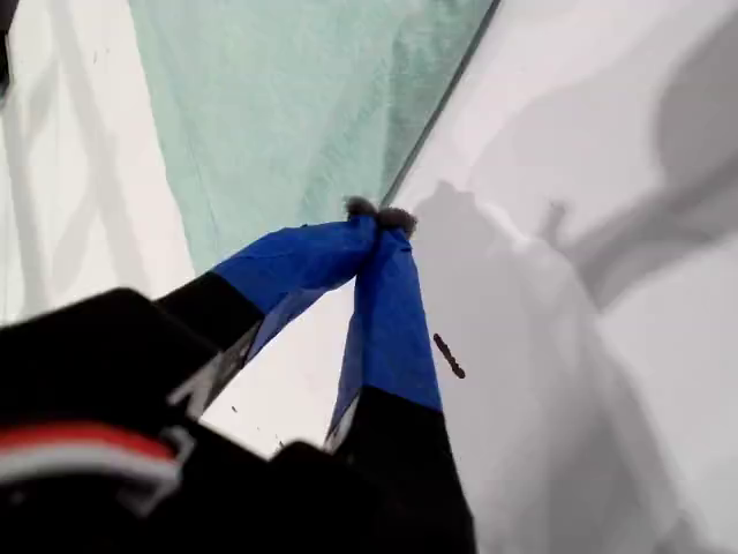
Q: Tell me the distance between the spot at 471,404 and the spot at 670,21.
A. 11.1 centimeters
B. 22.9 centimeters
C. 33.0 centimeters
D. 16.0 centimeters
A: A
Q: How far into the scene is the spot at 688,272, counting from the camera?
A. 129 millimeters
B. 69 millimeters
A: A
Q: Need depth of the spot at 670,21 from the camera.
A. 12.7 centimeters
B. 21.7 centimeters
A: A
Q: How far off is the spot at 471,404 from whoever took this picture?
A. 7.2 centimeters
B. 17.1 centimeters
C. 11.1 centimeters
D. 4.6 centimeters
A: B
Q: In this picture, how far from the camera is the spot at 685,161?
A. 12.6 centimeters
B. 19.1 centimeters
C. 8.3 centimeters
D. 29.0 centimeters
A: A
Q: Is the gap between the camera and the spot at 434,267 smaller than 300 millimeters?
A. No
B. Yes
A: B
